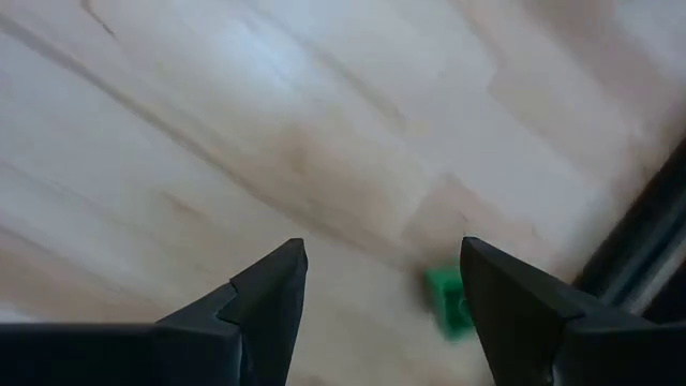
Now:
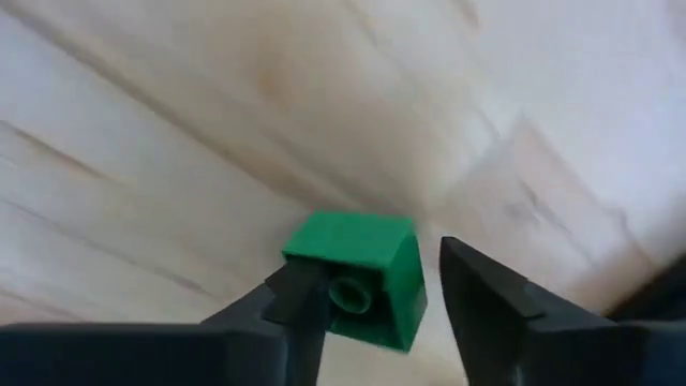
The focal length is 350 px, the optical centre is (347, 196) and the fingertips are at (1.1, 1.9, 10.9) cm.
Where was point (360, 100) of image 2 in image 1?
[349, 172]
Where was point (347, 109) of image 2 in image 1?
[342, 178]
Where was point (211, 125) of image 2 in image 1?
[269, 190]
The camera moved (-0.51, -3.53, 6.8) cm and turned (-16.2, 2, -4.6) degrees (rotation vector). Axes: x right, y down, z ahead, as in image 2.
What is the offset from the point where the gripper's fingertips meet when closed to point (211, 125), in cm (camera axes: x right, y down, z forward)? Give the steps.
Same point in image 1: (269, 190)
Lens distortion: small
With the camera's turn undone = (269, 190) rotated by (16.2, -2, 4.6) degrees = (257, 80)
Shift in x = 257 - 211 = 46 px
Pixels from centre = 257 - 347 = -90 px
Depth = (focal length * move right - pixels from centre * move ahead) / shift = (350 * (-0.51) - (-90) * 6.8) / 46 = (-178.5 - (-612)) / 46 = 433.5 / 46 = 9.4 cm
Right of the camera = (x - centre x) * depth / focal length = (211 - 347) * 9.4 / 350 = -3.7 cm
Down from the camera = (y - centre y) * depth / focal length = (125 - 196) * 9.4 / 350 = -1.9 cm
Offset = (right, down, depth) - fingertips = (-3.7, -1.9, 9.4) - (1.1, 1.9, 10.9) = (-4.8, -3.8, -1.5) cm
Would closing now pinch that exact spot? no
